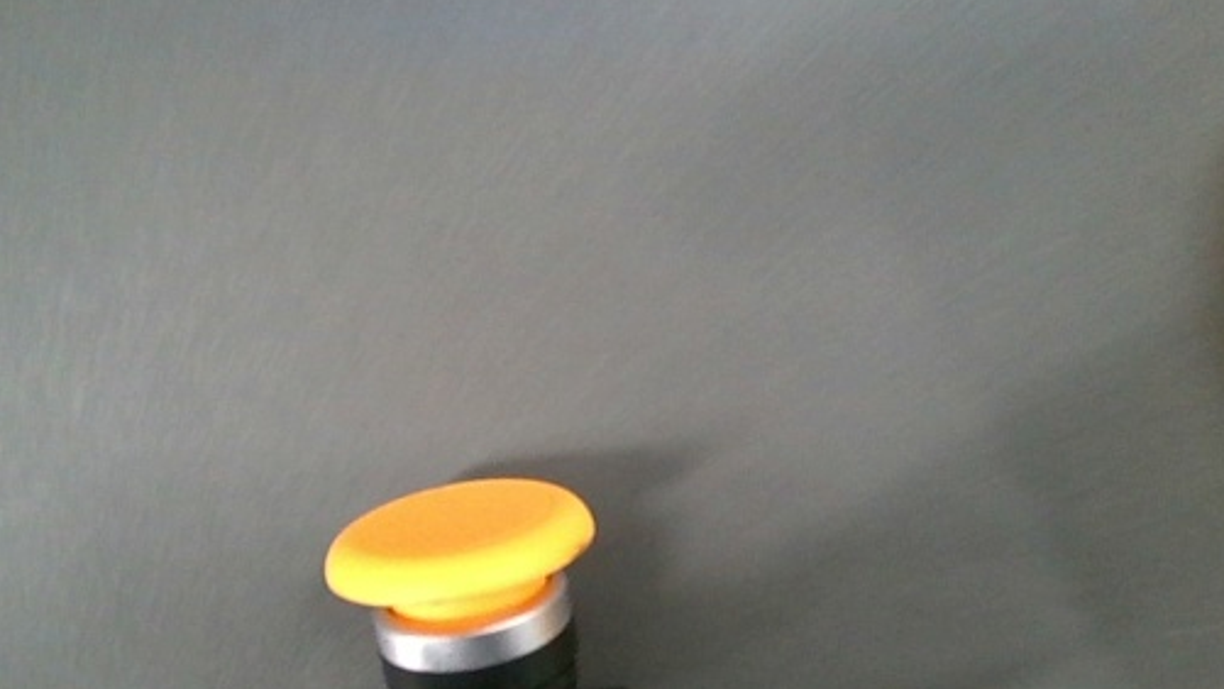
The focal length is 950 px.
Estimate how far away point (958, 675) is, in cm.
16.8
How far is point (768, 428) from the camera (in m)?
0.159
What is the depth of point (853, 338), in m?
0.155
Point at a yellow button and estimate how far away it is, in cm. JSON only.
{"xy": [460, 553], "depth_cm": 12.8}
